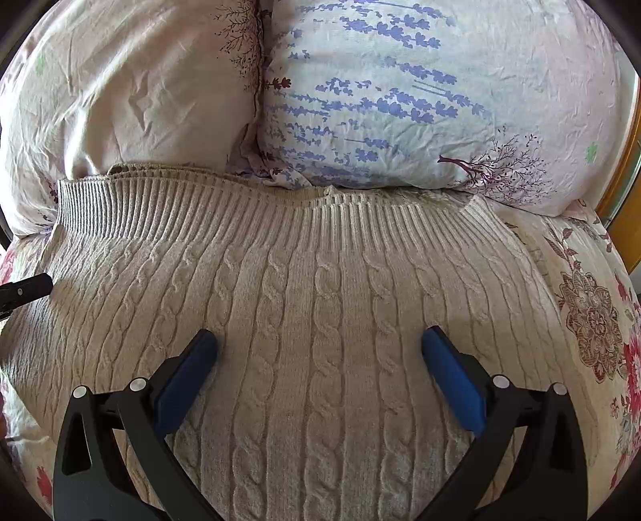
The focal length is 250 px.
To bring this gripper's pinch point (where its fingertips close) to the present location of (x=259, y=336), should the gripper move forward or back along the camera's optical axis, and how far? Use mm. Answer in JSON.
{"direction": "back", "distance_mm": 24}

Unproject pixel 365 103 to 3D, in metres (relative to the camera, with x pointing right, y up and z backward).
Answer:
(0.031, 0.106, -0.142)

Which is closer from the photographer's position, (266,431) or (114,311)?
(266,431)

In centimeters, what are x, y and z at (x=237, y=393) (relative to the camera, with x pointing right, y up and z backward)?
(-3.4, -5.5, -8.6)

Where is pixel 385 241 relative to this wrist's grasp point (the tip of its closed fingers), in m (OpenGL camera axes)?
(0.040, 0.048, -0.022)

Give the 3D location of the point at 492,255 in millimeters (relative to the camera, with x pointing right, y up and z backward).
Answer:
(117, 3, -138)

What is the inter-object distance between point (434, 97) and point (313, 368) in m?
0.174

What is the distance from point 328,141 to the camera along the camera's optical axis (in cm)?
16.9

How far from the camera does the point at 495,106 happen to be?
11.4cm

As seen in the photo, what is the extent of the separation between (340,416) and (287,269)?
0.260ft

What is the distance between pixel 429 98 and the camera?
0.127m

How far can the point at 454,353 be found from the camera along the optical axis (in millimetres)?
81

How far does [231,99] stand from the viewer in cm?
14.1

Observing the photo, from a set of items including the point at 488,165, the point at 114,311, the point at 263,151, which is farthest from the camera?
the point at 263,151

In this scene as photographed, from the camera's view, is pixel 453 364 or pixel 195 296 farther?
pixel 195 296

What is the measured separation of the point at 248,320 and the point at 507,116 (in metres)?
0.212

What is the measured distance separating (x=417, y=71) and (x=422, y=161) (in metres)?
0.072

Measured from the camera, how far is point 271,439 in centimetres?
7.4

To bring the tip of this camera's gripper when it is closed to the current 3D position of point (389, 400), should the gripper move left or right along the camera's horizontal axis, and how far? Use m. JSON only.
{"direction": "right", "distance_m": 0.027}

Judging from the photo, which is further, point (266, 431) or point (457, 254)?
point (457, 254)

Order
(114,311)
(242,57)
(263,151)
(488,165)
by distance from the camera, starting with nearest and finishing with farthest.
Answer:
(114,311) < (242,57) < (488,165) < (263,151)

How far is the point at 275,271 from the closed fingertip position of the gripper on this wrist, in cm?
3.9

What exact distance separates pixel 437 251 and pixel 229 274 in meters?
0.126

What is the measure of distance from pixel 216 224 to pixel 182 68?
4.52 inches

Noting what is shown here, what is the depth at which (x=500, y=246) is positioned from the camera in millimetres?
142

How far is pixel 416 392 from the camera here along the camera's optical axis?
0.287 ft

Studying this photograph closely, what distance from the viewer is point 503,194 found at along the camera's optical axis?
0.185 metres
